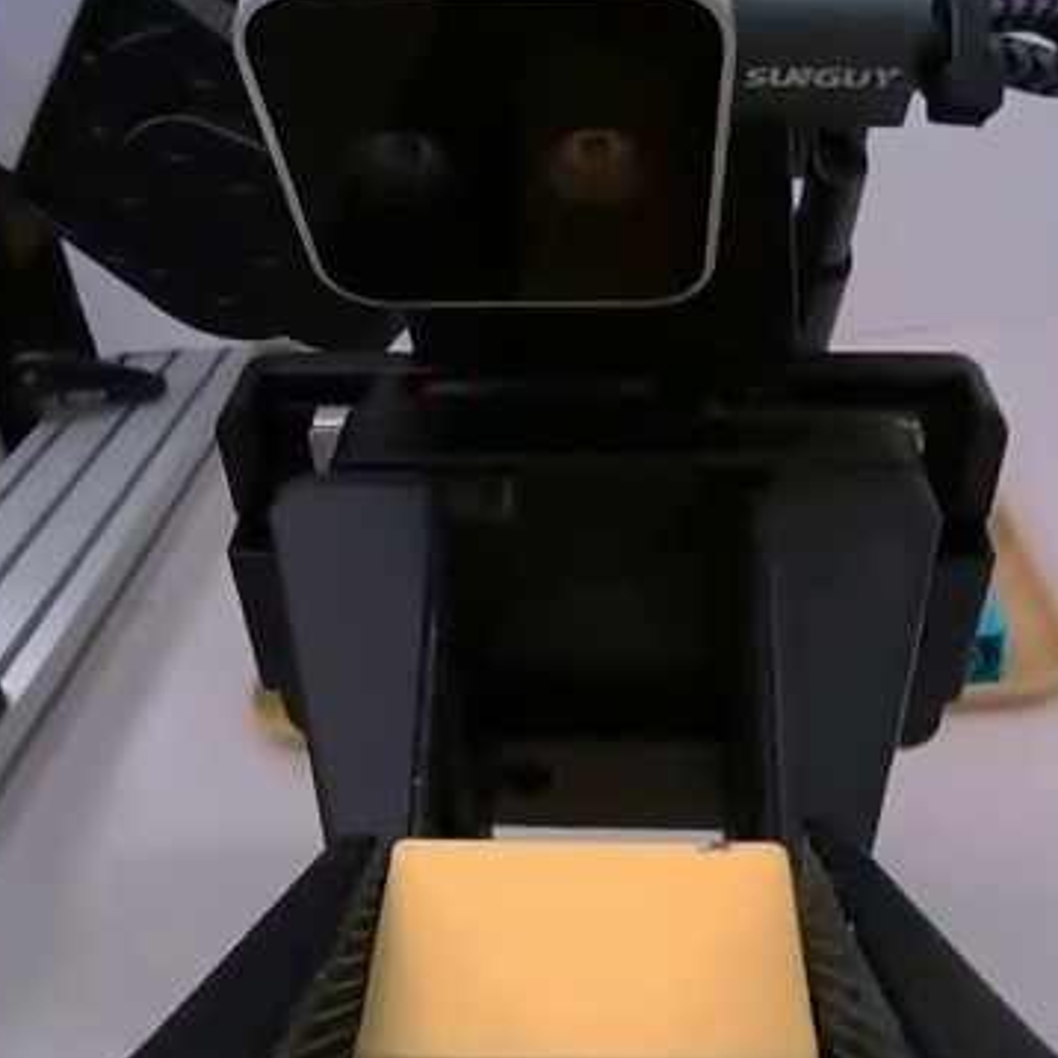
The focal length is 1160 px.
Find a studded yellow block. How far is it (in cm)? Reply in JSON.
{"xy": [583, 1003], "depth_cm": 8.0}
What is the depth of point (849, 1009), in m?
0.073
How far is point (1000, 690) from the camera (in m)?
0.495
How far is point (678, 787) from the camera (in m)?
0.166
